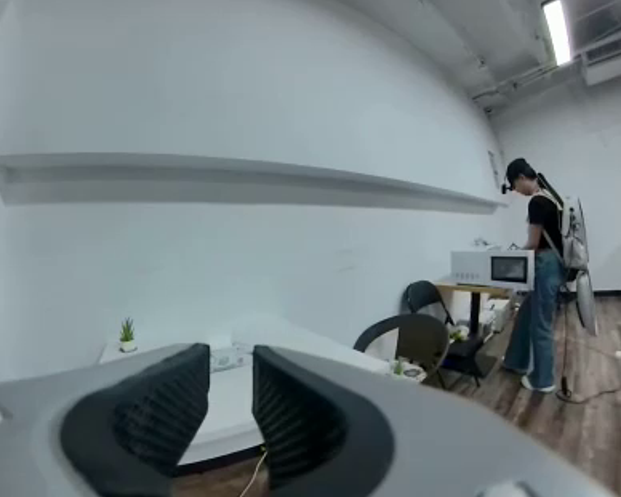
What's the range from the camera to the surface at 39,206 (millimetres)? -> 530 millimetres
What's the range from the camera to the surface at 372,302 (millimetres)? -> 1608 millimetres
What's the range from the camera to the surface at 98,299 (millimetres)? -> 685 millimetres
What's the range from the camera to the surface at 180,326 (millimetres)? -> 888 millimetres
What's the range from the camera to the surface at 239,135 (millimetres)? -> 907 millimetres
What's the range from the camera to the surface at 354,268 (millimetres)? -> 1513 millimetres
